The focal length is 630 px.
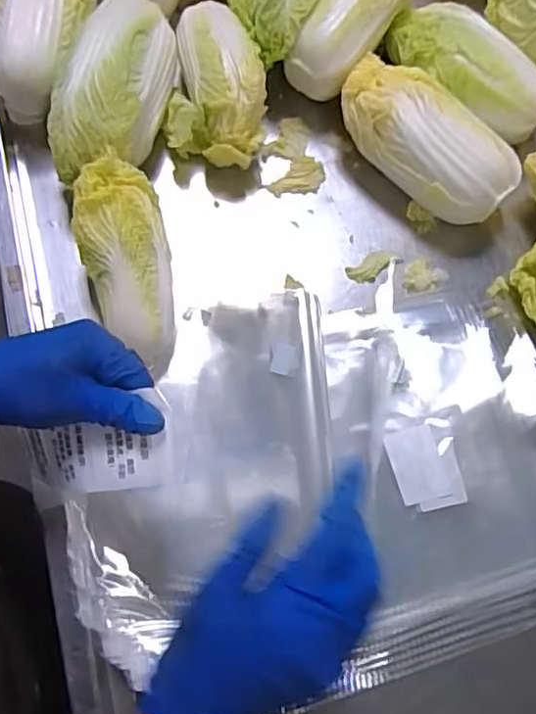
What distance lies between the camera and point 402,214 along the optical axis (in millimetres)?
623

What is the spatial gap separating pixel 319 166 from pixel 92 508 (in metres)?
0.398

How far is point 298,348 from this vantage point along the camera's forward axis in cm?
54.0

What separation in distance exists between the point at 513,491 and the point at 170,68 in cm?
49.8

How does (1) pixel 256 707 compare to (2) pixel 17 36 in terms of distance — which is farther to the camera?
(2) pixel 17 36

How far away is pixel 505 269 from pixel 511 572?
0.917ft

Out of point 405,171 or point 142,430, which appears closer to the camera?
point 142,430

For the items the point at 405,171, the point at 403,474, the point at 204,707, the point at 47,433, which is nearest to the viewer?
the point at 204,707

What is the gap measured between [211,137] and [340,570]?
425mm

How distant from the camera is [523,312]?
0.594 metres

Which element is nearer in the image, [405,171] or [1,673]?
[1,673]

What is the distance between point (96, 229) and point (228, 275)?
0.461ft

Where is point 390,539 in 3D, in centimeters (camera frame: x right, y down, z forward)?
(9.9, 14.9, 51.5)

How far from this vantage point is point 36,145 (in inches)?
25.45

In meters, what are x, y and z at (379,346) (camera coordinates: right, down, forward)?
(0.099, -0.009, 0.566)

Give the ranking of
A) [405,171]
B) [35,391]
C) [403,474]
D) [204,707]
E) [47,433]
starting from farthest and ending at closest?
1. [405,171]
2. [403,474]
3. [47,433]
4. [35,391]
5. [204,707]

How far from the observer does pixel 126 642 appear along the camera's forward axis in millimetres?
473

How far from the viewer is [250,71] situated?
566mm

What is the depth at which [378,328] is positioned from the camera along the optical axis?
574 millimetres

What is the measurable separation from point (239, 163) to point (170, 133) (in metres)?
0.077

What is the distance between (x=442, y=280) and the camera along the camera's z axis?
0.602m

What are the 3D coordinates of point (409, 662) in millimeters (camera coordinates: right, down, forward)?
(112, 245, 504)

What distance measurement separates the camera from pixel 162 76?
581mm
